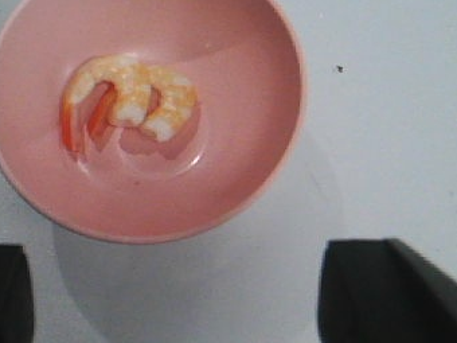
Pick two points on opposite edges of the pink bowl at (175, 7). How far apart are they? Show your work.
Physical size ≈ 13.3 cm
Edges: (11, 14), (275, 173)
Size in the image = √((275 - 11)² + (173 - 14)²) = 308 px
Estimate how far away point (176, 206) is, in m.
0.297
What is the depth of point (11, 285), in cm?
10.0
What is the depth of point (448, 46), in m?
0.337
